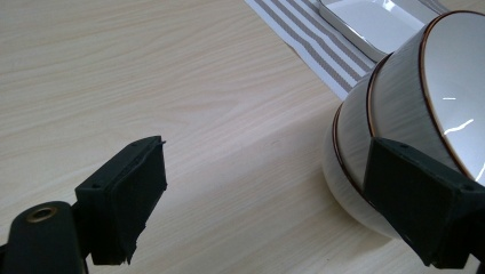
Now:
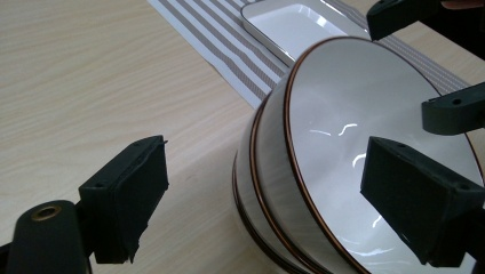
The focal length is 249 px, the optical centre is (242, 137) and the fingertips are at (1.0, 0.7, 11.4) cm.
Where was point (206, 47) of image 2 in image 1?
[285, 30]
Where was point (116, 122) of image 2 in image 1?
[209, 90]
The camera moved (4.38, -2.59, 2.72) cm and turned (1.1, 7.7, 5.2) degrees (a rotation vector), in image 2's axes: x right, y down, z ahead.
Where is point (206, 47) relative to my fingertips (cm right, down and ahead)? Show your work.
In image 1: (285, 30)
Lens distortion: small
With the camera's turn undone = (285, 30) rotated by (-1.1, -7.7, -5.2) degrees = (242, 35)
Shift in x = 242 - 206 = 36 px
Pixels from centre = 242 - 242 = 0 px
Depth = (focal length * move right - pixels from centre * move ahead) / shift = (249 * 4.38 - 0 * 2.72) / 36 = (1090.62 - 0) / 36 = 1090.62 / 36 = 30.3 cm
Right of the camera = (x - centre x) * depth / focal length = (206 - 242) * 30.3 / 249 = -4.4 cm
Down from the camera = (y - centre y) * depth / focal length = (47 - 137) * 30.3 / 249 = -11.0 cm
From the fingertips = (right, down, depth) - fingertips = (-4.4, -11.0, 30.3) - (1.0, 0.7, 11.4) = (-5.4, -11.7, 18.9) cm
Is that point where the fingertips would close? no
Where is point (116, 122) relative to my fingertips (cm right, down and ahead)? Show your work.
In image 1: (209, 90)
Lens distortion: small
With the camera's turn undone = (209, 90) rotated by (-1.1, -7.7, -5.2) degrees = (170, 98)
Shift in x = 170 - 116 = 54 px
Pixels from centre = 170 - 242 = -72 px
Depth = (focal length * move right - pixels from centre * move ahead) / shift = (249 * 4.38 - (-72) * 2.72) / 54 = (1090.62 - (-195.84)) / 54 = 1286.46 / 54 = 23.8 cm
Right of the camera = (x - centre x) * depth / focal length = (116 - 242) * 23.8 / 249 = -12.0 cm
Down from the camera = (y - centre y) * depth / focal length = (122 - 137) * 23.8 / 249 = -1.4 cm
From the fingertips = (right, down, depth) - fingertips = (-12.0, -1.4, 23.8) - (1.0, 0.7, 11.4) = (-13.0, -2.1, 12.4) cm
Is that point where the fingertips would close? no
